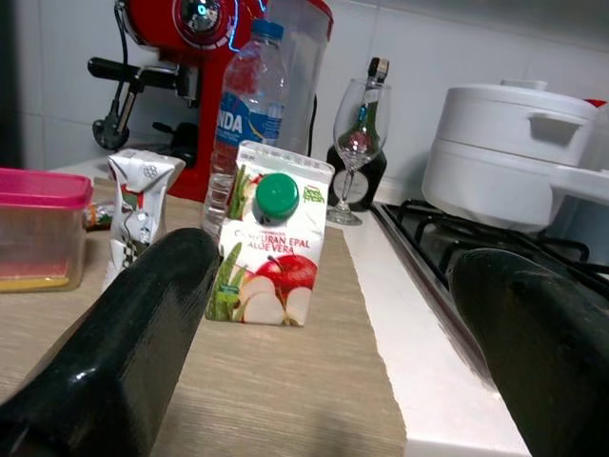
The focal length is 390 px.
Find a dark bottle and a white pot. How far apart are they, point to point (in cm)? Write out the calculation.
Dark bottle: pixel (366, 180), depth ≈ 62.0 cm
White pot: pixel (520, 121), depth ≈ 46.9 cm
Difference across the image ≈ 17.3 cm
Depth difference = 62.0 - 46.9 = 15.1 cm
Total distance = √(difference across the image² + depth difference²) = √(17.3² + 15.1²) = 23.0 cm
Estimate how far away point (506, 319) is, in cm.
7.8
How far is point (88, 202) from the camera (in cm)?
25.4
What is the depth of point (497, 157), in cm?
48.7
